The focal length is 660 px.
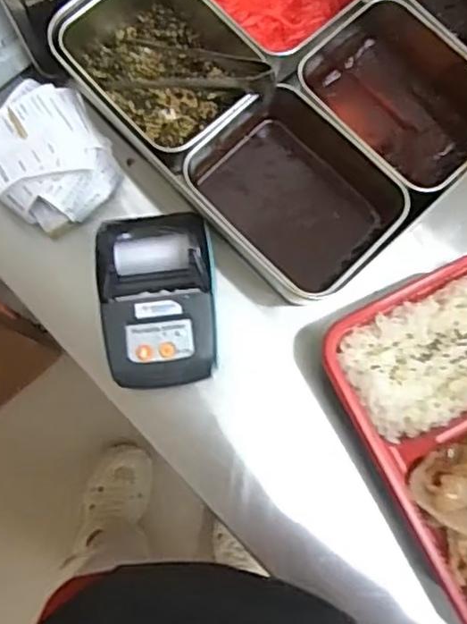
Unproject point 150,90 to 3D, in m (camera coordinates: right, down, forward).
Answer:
(-0.065, -0.173, 0.495)

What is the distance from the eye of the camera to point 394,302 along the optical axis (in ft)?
1.471

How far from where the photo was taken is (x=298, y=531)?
46.3 cm

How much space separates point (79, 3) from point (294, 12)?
6.85 inches

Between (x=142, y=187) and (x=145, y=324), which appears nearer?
(x=145, y=324)

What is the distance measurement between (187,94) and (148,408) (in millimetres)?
239

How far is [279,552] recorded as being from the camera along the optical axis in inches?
17.93

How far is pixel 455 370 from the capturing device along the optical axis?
446 millimetres

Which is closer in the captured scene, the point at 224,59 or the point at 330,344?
the point at 330,344

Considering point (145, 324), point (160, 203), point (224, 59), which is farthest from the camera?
point (160, 203)

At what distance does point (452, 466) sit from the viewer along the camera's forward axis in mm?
452

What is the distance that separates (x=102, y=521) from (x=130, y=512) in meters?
0.050

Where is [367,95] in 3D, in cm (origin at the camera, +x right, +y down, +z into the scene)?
(10.7, -17.3, 51.1)

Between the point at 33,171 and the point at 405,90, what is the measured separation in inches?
11.51

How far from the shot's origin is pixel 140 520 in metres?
1.187

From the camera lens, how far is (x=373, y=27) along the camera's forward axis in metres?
0.492

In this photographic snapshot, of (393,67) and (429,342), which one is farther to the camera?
(393,67)

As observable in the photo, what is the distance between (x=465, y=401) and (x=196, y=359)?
176 mm

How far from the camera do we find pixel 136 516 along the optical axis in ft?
3.893

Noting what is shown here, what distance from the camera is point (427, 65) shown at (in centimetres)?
49.6

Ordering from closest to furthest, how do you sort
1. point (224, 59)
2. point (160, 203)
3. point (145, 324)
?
point (145, 324)
point (224, 59)
point (160, 203)

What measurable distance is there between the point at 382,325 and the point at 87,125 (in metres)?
0.249

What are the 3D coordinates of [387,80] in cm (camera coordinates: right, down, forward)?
(12.2, -18.4, 50.7)
